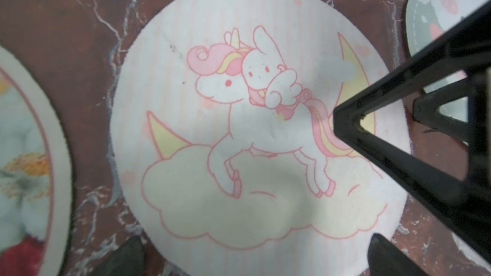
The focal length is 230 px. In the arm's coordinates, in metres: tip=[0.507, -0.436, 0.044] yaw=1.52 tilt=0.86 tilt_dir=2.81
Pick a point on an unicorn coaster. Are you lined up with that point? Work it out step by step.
Unicorn coaster: pixel (248, 142)
Going straight down, the gripper lands at: (244, 237)
Offset right in the picture ≈ 0.002 m
Offset up in the picture ≈ 0.044 m
Picture right, in the arm's axes = (cos(yaw), sin(yaw)) = (cos(1.52), sin(1.52)) = (0.051, 0.999)
Picture up, in the arm's axes = (-sin(yaw), cos(yaw)) = (-0.999, 0.051)
Move = offset right × picture right + offset up × picture up = 0.002 × (0.051, 0.999) + 0.044 × (-0.999, 0.051) = (-0.044, 0.004) m
New position = tip + move = (0.507, -0.436) + (-0.044, 0.004) = (0.463, -0.432) m
Distance to move = √((-0.044)² + 0.004²) = 0.044 m
Lined up (within 0.02 m)? 0.044 ≥ 0.02, so no
